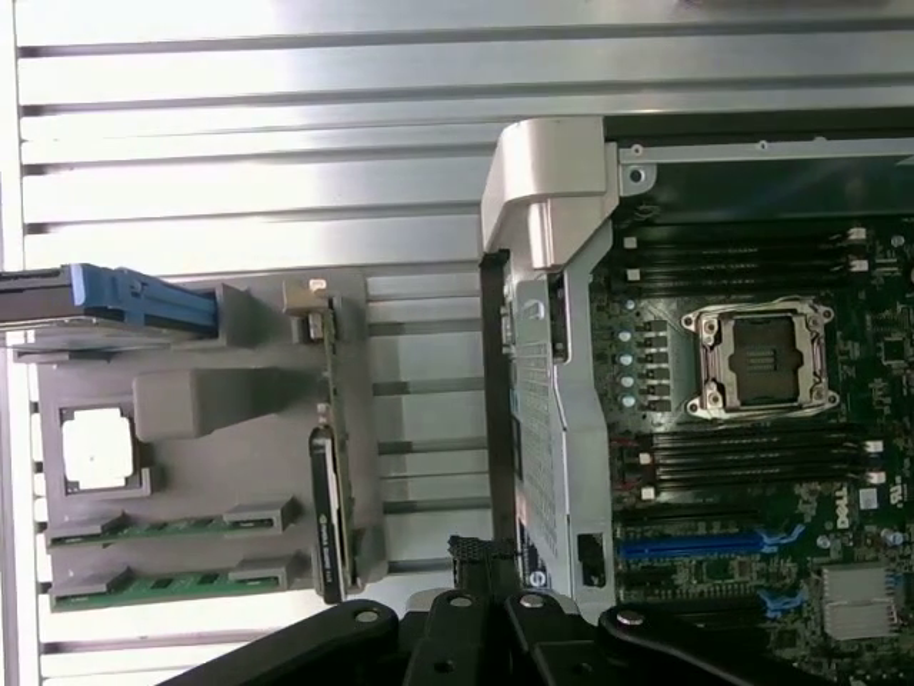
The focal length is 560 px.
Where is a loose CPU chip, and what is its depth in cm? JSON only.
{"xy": [97, 449], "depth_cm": 35.1}
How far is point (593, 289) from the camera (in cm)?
36.3
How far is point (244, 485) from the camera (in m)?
0.365
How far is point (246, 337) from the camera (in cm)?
36.0
